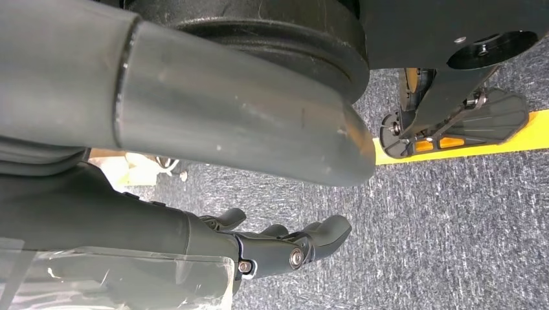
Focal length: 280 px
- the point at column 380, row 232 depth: 61.3 cm
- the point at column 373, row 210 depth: 62.8 cm
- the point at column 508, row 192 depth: 45.6 cm
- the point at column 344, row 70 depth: 10.7 cm
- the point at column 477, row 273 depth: 48.0 cm
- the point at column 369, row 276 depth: 62.6 cm
